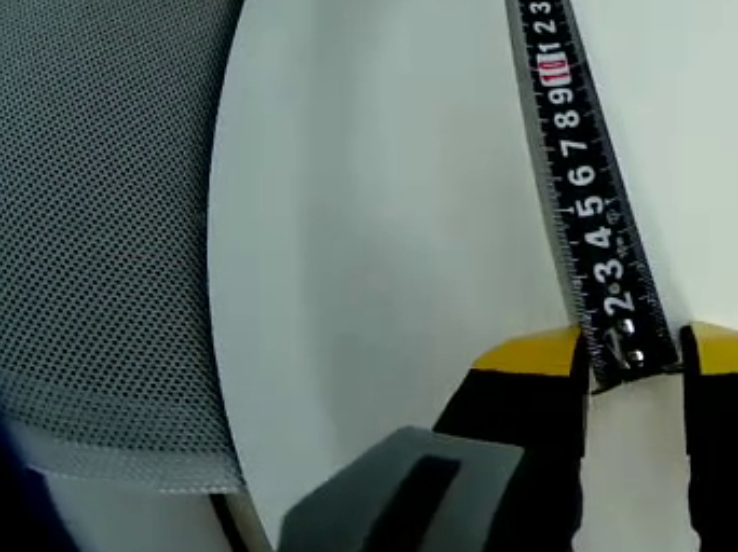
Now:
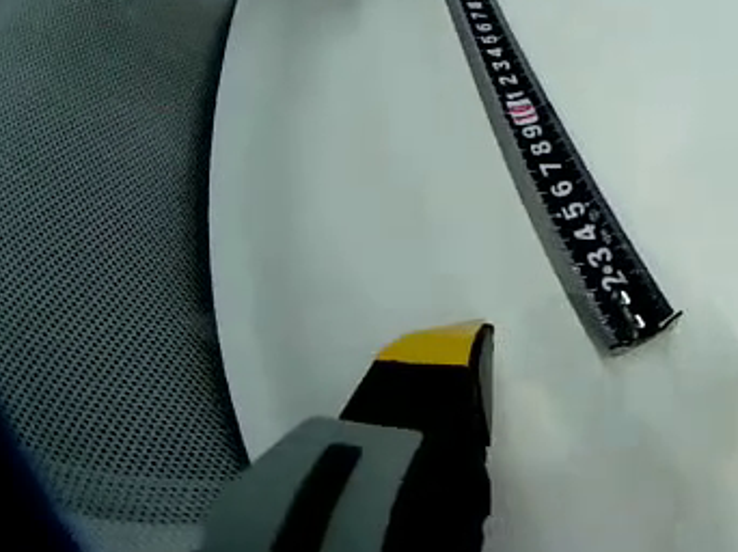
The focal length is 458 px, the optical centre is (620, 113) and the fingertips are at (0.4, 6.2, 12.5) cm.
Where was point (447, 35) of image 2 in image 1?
out of view
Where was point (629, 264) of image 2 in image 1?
[640, 287]
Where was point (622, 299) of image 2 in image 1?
[624, 329]
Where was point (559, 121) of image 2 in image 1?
[594, 88]
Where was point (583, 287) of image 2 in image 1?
[581, 305]
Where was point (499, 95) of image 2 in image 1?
[529, 46]
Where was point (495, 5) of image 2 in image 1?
out of view
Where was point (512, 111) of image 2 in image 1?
[541, 67]
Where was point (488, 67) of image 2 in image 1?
[524, 9]
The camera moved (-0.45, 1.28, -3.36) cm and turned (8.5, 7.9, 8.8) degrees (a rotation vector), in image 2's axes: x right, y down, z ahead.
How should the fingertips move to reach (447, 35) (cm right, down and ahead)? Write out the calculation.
Same point in image 1: out of view, so can't triangulate
Depth: about 23.3 cm
Right of the camera: about -9.4 cm
Down from the camera: about -4.2 cm
From the fingertips = (right, down, depth) - fingertips = (-9.4, -4.2, 23.3) - (0.4, 6.2, 12.5) = (-9.8, -10.4, 10.8) cm
Would the fingertips close on that exact spot? no
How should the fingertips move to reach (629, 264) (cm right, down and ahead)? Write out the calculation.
Same point in image 1: (640, 287)
Lens distortion: small
Corrected for the turn = (640, 287) rotated by (-8.5, -7.9, -8.8) degrees = (610, 369)
Shift in y = 369 - 264 = 105 px
Pixels from centre = 369 - 113 = 256 px
Depth = (focal length * move down - pixels from centre * move ahead) / shift = (458 * 1.28 - 256 * (-3.36)) / 105 = (586.24 - (-860.16)) / 105 = 1446.4 / 105 = 13.8 cm
Right of the camera: about 0.3 cm
Down from the camera: about 4.7 cm
From the fingertips = (right, down, depth) - fingertips = (0.3, 4.7, 13.8) - (0.4, 6.2, 12.5) = (-0.1, -1.5, 1.3) cm
Would the fingertips close on that exact spot? maybe
